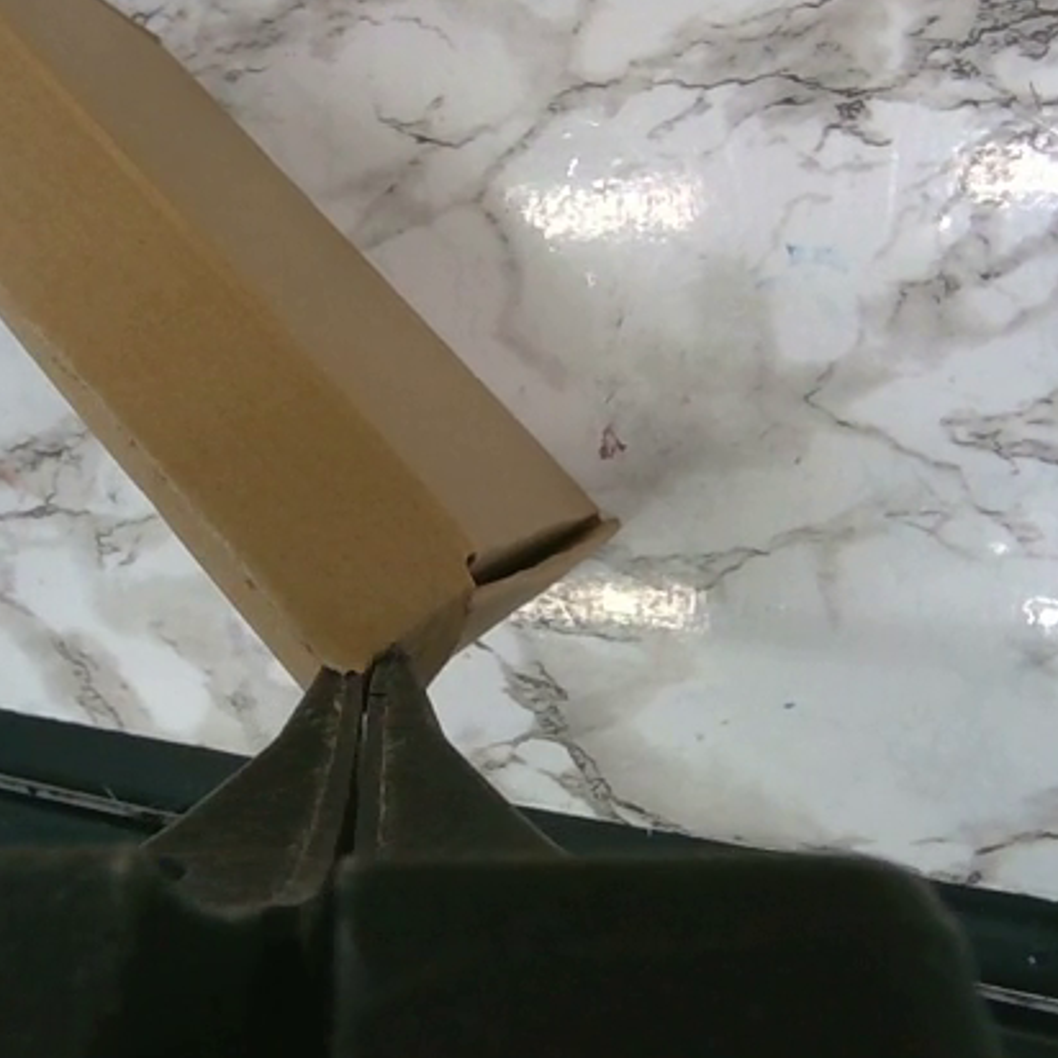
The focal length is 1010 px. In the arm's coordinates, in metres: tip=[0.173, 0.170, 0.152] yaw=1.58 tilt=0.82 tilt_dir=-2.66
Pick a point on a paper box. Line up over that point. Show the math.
Paper box: pixel (150, 288)
Where the gripper would land: (577, 567)
Error right in the image ≈ -0.045 m
Error up in the image ≈ 0.059 m
Image right, in the arm's axes = (cos(yaw), sin(yaw)) = (cos(1.58), sin(1.58)) = (-0.009, 1.000)
Image up, in the arm's axes = (-sin(yaw), cos(yaw)) = (-1.000, -0.009)
Move = error right × image right + error up × image up = -0.045 × (-0.009, 1.000) + 0.059 × (-1.000, -0.009) = (-0.059, -0.046) m
New position = tip + move = (0.173, 0.170) + (-0.059, -0.046) = (0.114, 0.124) m
Distance to move = √((-0.059)² + (-0.046)²) = 0.075 m
Lined up before moving (within 0.02 m)? 0.075 ≥ 0.02, so no
